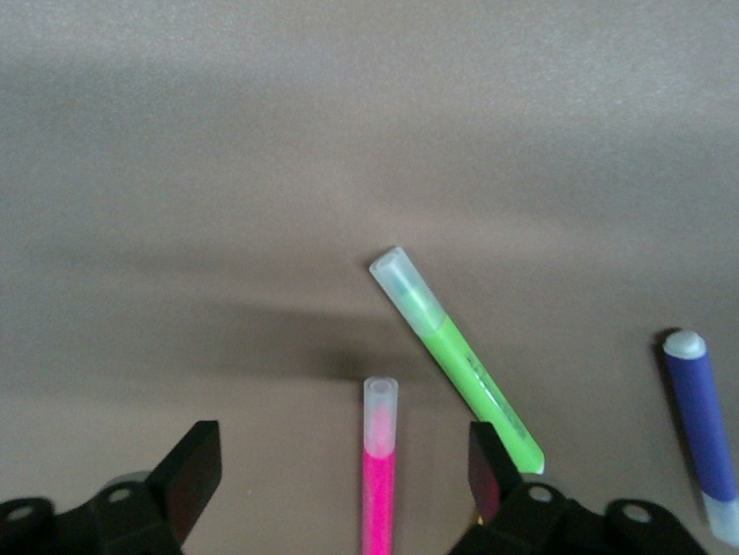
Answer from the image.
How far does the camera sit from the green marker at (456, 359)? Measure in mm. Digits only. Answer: 197
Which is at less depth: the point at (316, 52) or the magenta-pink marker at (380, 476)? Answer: point at (316, 52)
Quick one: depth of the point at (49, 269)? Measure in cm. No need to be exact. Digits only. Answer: 19
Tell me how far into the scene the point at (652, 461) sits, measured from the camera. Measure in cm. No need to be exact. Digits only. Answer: 23
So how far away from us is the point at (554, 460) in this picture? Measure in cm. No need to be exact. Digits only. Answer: 23
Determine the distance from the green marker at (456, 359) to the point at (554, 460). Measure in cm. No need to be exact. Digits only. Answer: 9
